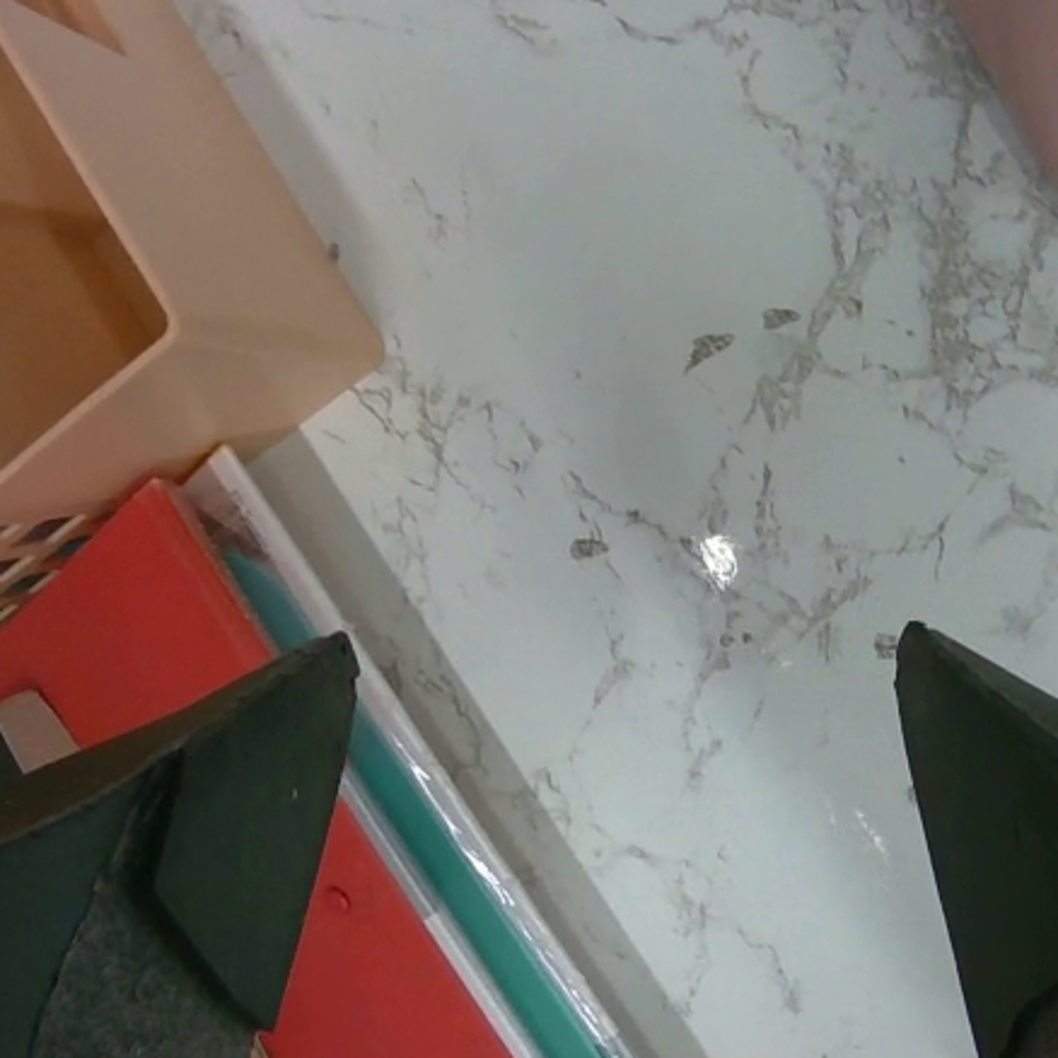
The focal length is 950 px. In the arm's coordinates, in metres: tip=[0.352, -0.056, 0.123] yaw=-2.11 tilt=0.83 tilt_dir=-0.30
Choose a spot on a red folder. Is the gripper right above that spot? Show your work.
Red folder: at (138, 629)
Where the gripper would land: (728, 573)
Offset right in the image: about -0.147 m
Offset up in the image: about -0.012 m
Image right, in the arm's axes = (cos(yaw), sin(yaw)) = (cos(-2.11), sin(-2.11)) = (-0.513, -0.858)
Image up, in the arm's axes = (-sin(yaw), cos(yaw)) = (0.858, -0.513)
Move = offset right * image right + offset up * image up = -0.147 * (-0.513, -0.858) + (-0.012) * (0.858, -0.513) = (0.065, 0.132) m
New position = tip + move = (0.352, -0.056) + (0.065, 0.132) = (0.417, 0.076) m
Distance to move = sqrt(0.065^2 + 0.132^2) = 0.147 m
Lined up (within 0.02 m)? 0.147 >= 0.02, so no
